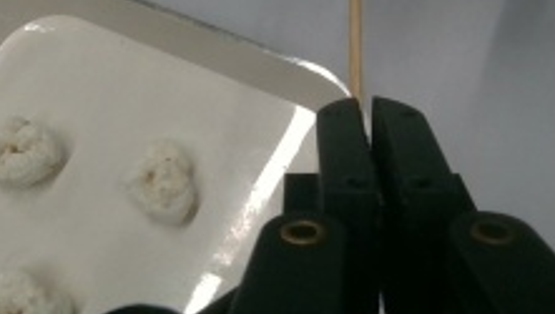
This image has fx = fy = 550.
For the spot at (548, 212) versus the spot at (43, 114), closer to the camera is the spot at (548, 212).
The distance between the lens and the spot at (252, 51) is 0.171 meters.
The 3D distance between the spot at (11, 169) and the spot at (237, 254) comes to 0.075 meters.
